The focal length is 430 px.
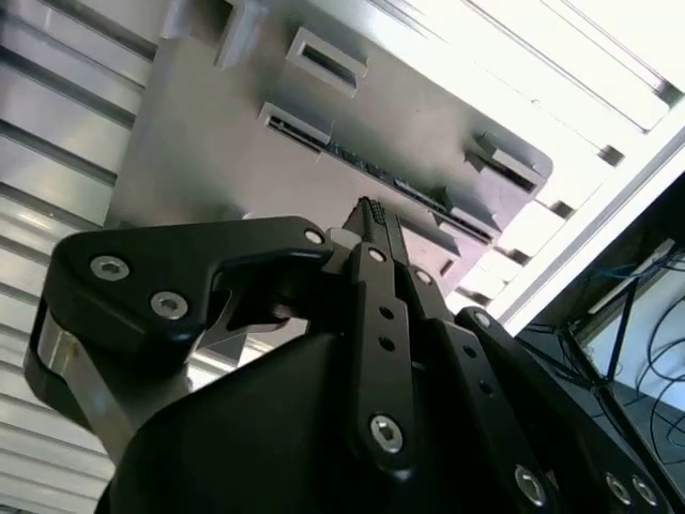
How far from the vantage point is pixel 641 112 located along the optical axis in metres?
0.229

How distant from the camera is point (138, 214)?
0.841 feet

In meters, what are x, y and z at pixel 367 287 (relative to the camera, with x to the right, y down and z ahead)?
(0.006, 0.008, 0.102)

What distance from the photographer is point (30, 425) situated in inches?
14.50

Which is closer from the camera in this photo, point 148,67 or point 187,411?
point 187,411

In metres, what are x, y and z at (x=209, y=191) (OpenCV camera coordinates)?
(-0.077, -0.036, 0.247)

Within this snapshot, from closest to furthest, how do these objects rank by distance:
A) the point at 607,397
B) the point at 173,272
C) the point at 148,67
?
the point at 173,272 → the point at 148,67 → the point at 607,397

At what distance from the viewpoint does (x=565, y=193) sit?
0.831 feet

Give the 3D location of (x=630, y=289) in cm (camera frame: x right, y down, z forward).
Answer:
(76.2, 9.5, 110.4)

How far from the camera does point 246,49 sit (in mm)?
205

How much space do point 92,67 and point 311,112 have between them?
117 millimetres

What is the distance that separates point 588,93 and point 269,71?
0.169 metres

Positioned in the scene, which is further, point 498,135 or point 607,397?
point 607,397

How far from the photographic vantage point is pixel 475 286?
0.948ft

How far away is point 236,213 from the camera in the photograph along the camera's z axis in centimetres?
25.4

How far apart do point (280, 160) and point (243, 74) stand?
4.8 cm

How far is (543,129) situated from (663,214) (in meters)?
1.071

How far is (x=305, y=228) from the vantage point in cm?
12.1

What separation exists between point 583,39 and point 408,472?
0.233m

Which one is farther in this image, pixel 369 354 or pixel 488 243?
pixel 488 243

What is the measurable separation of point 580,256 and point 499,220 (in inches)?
2.66

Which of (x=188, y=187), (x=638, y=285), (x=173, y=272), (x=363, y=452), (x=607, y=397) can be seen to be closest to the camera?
(x=363, y=452)

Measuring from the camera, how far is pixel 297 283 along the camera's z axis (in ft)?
0.372
